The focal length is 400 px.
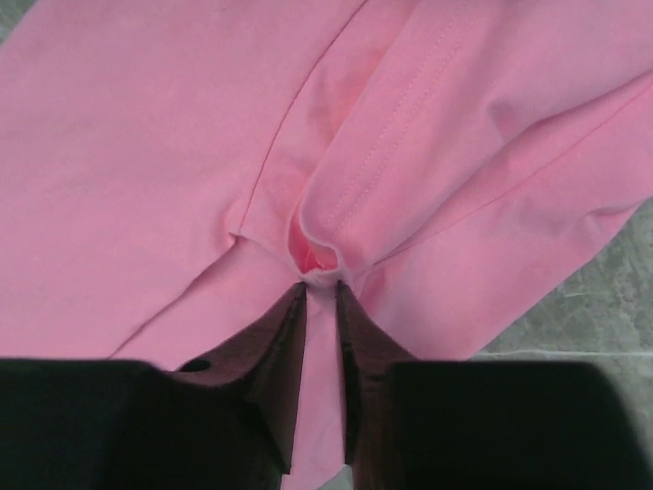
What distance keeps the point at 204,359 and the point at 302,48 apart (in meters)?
0.12

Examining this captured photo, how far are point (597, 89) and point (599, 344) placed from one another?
125 mm

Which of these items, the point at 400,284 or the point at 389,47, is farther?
the point at 400,284

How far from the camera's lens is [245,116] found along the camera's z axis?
0.16 meters

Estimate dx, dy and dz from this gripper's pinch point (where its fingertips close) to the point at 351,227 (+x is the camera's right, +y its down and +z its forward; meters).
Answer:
(0.012, -0.025, 0.006)

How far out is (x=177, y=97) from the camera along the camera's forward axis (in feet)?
0.53

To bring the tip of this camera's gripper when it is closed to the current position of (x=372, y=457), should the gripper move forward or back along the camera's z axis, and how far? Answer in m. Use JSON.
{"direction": "back", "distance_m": 0.106}

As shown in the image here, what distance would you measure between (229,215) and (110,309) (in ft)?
0.25

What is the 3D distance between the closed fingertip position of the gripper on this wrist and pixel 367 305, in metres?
0.04

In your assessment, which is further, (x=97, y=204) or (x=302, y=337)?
(x=97, y=204)

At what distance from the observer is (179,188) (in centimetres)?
17.0

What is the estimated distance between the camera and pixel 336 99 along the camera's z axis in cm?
16.0

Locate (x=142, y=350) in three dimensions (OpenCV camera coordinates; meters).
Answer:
(-0.094, 0.052, 0.194)

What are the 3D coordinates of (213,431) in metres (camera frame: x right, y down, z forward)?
(-0.015, 0.024, 0.051)

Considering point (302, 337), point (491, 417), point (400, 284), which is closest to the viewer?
point (491, 417)

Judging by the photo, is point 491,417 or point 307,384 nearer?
point 491,417

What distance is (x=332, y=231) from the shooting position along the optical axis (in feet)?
0.51

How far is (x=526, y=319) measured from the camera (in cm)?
19.5

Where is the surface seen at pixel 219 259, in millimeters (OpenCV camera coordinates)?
(-52, 7, 181)

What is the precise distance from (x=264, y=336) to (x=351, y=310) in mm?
29

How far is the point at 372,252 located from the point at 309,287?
31 millimetres

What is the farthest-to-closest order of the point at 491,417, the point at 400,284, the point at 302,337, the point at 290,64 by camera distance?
the point at 400,284, the point at 290,64, the point at 302,337, the point at 491,417

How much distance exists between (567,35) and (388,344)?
0.12 meters

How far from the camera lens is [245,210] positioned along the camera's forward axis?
16.9cm

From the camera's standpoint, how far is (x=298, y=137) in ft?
0.53

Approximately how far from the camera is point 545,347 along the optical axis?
199mm

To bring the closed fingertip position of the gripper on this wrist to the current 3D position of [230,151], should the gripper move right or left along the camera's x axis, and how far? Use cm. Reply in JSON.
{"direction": "left", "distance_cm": 3.8}
